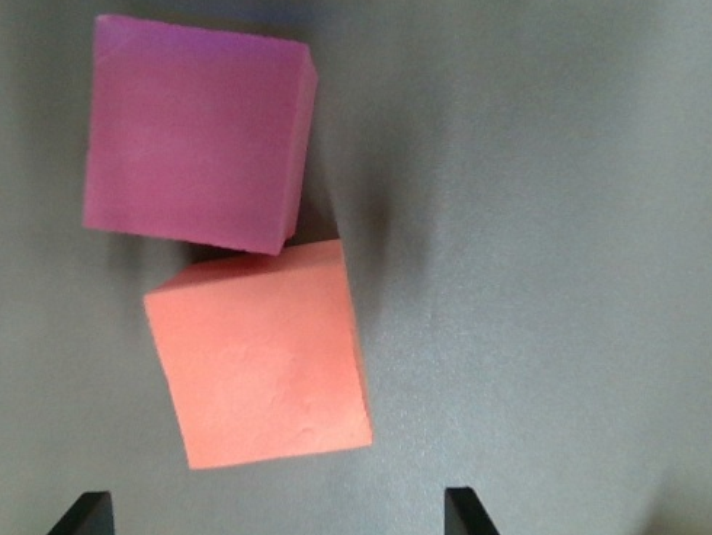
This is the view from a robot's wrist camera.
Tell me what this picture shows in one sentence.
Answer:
A purple-pink block and a salmon-orange block touch each other on a plain grey surface, with two dark gripper tips at the bottom edge.
in the picture how much farther away point x=583, y=490 is than the orange block @ x=263, y=356
Answer:
7.6 cm
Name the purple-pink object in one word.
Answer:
Block
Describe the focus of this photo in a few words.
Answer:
Slightly soft and grainy
Need depth of the red block @ x=196, y=137 from the camera.
Answer:
15.7 cm
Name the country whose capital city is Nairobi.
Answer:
Kenya
